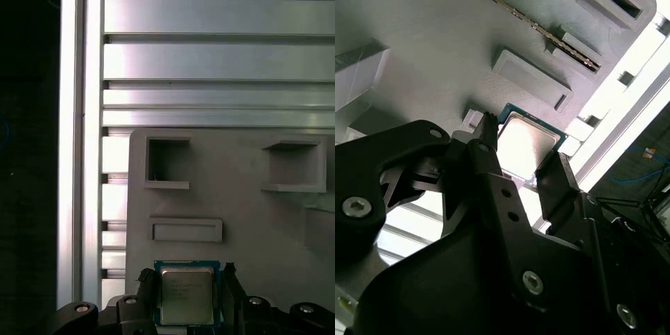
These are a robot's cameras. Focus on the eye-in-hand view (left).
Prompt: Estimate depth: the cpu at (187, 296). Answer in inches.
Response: around 5.9 in

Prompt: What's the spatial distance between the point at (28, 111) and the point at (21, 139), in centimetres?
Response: around 11.7 cm

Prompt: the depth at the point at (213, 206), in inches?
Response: around 8.9 in

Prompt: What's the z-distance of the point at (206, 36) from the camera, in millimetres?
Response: around 239 mm

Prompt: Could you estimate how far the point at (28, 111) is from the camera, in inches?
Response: around 43.4 in

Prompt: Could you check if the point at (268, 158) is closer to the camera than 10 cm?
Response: no

